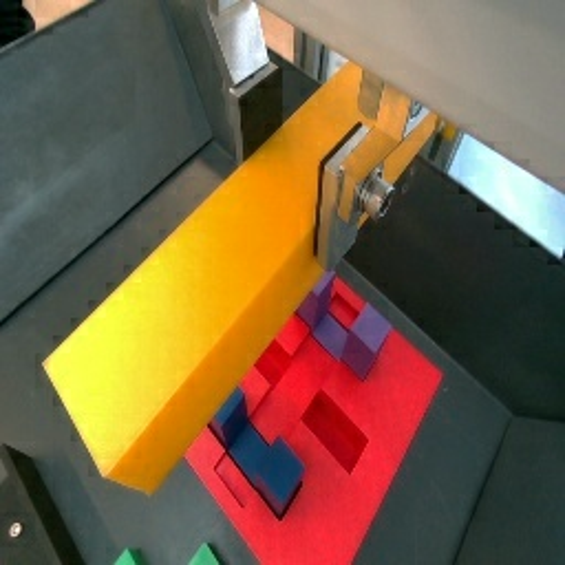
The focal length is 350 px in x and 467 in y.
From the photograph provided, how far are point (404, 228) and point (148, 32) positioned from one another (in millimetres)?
442

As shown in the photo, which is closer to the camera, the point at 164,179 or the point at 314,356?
the point at 314,356

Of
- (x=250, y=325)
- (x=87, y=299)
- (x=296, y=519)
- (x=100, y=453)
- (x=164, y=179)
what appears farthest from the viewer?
(x=164, y=179)

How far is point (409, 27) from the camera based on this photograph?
2.29 inches

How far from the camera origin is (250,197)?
5.04 inches

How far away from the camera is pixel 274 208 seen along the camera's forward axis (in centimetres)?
12.6

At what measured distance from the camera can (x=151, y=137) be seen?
541 mm

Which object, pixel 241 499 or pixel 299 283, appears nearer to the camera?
pixel 299 283

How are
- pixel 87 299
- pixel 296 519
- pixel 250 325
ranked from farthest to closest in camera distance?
pixel 87 299, pixel 296 519, pixel 250 325

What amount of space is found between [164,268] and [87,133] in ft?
1.55

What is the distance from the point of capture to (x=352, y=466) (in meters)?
0.38

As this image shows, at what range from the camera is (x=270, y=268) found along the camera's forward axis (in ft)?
0.38

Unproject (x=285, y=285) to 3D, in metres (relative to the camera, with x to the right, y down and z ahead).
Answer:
(0.004, 0.001, 0.126)

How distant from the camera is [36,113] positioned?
45.6 cm

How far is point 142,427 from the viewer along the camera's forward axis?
0.306 ft

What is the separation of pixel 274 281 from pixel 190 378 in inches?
1.43

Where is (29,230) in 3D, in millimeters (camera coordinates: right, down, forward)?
(-333, -52, 461)

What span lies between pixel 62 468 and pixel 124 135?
35.2 centimetres

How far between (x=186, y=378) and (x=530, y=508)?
389mm

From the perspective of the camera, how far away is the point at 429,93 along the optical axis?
6.2cm

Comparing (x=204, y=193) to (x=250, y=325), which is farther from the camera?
(x=204, y=193)

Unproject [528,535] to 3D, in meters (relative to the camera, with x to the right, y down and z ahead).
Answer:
(0.238, 0.179, 0.322)

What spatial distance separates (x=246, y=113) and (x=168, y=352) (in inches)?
2.80
